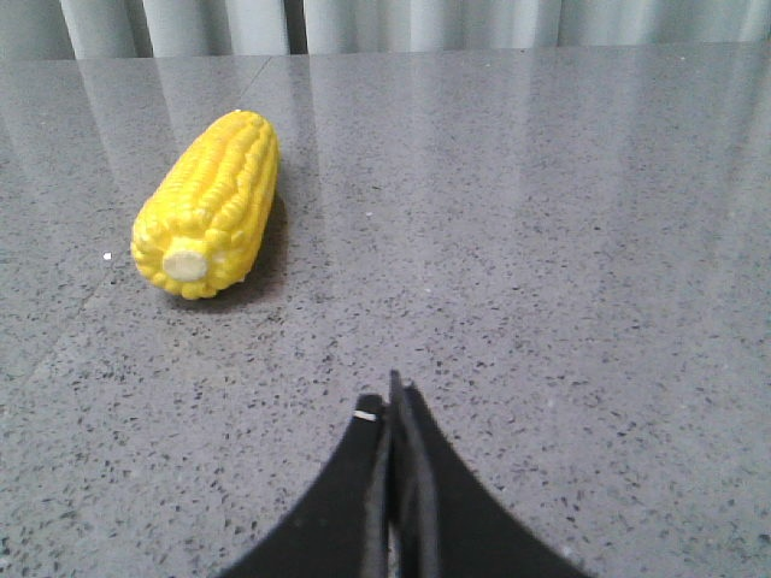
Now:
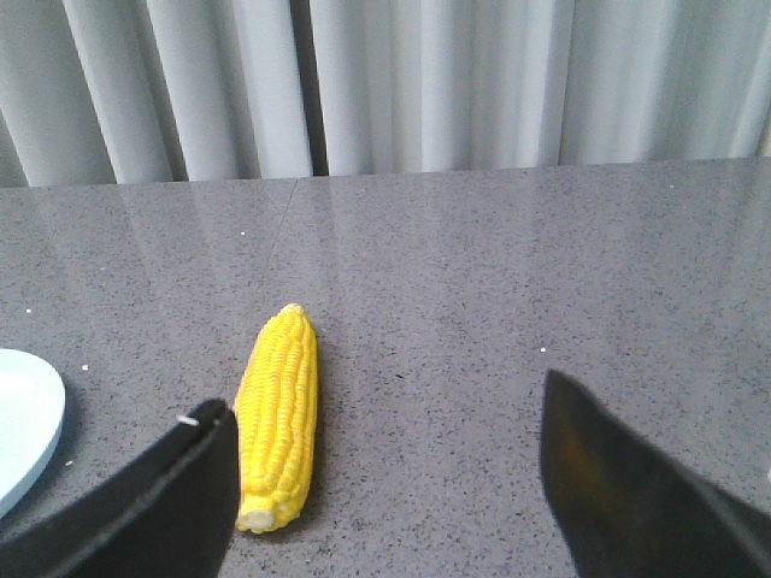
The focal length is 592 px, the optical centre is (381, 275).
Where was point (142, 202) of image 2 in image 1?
[98, 71]
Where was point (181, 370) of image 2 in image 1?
[119, 183]
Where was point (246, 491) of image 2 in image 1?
[171, 231]
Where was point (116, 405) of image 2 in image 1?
[36, 208]
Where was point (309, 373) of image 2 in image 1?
[265, 152]
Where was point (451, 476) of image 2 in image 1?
[433, 260]
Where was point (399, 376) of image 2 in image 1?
[375, 188]
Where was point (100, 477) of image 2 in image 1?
[4, 262]
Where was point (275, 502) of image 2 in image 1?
[210, 247]
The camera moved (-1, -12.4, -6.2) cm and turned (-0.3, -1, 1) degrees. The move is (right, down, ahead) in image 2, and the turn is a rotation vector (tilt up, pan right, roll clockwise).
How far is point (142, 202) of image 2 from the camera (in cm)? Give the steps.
In image 1: (98, 71)
Lens distortion: small
Without the rotation = (98, 71) rotated by (0.3, 1, -1) degrees = (107, 74)
Parallax in y = 74 - 202 = -128 px
Pixels from centre = 74 - 275 = -201 px
Depth = (focal length × move down - pixels from centre × move ahead) / parallax = (592 × (-12.4) - (-201) × (-6.2)) / (-128) = (-7340.8 - 1246.2) / (-128) = -8587 / (-128) = 67.1 cm
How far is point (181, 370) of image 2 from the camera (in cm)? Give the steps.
In image 1: (119, 183)
Lens distortion: small
Without the rotation = (119, 183) rotated by (0.3, 1, -1) degrees = (129, 185)
Parallax in y = 185 - 370 = -185 px
Pixels from centre = 185 - 275 = -90 px
Depth = (focal length × move down - pixels from centre × move ahead) / parallax = (592 × (-12.4) - (-90) × (-6.2)) / (-185) = (-7340.8 - 558) / (-185) = -7898.8 / (-185) = 42.7 cm
